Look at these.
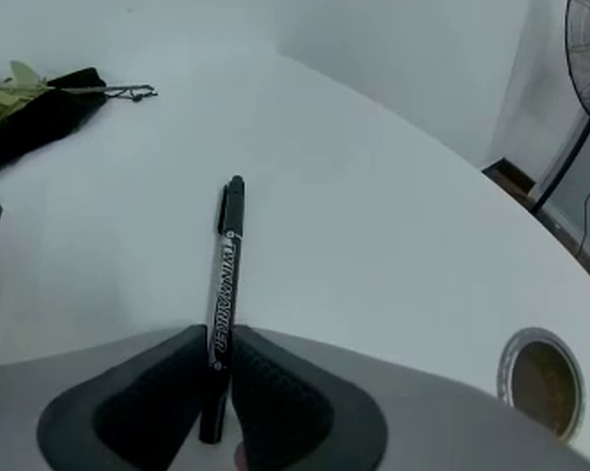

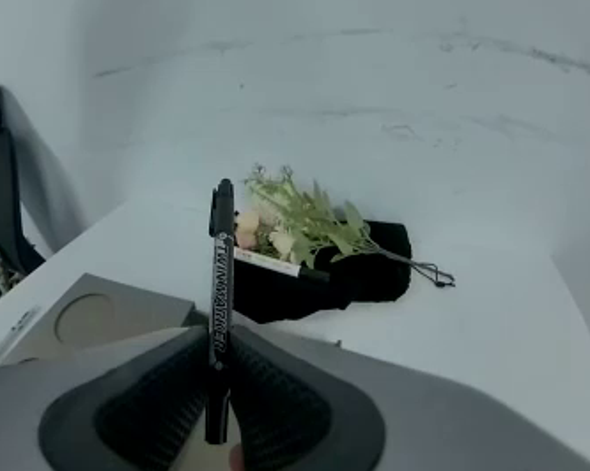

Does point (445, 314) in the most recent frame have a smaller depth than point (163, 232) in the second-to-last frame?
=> no
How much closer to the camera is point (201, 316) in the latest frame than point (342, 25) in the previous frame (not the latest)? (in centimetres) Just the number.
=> 12.2
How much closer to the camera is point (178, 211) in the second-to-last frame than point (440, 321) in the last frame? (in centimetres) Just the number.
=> 18.6
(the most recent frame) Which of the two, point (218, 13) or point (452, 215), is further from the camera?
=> point (452, 215)
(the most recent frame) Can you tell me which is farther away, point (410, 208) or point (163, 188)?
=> point (163, 188)
